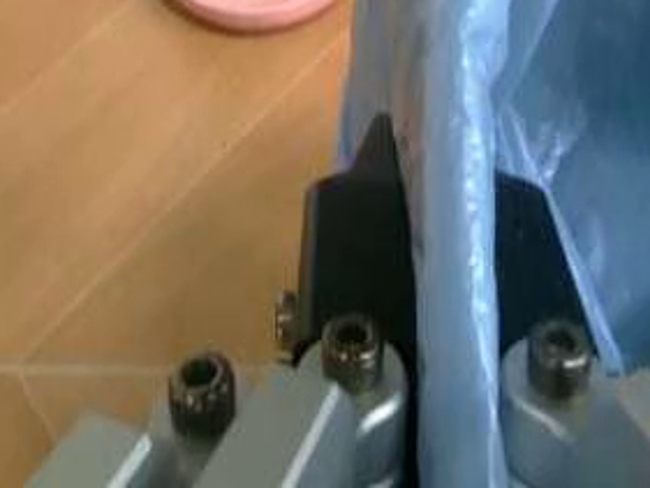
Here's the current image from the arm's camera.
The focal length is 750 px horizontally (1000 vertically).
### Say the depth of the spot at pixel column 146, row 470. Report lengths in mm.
85 millimetres.

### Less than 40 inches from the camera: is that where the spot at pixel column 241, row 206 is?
Yes.

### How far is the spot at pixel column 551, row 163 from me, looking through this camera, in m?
0.259 metres.

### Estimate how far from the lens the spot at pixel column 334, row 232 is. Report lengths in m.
0.112 metres.

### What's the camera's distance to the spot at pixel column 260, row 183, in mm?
535 millimetres.

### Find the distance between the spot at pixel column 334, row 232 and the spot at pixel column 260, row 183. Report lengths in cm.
42.6 centimetres.

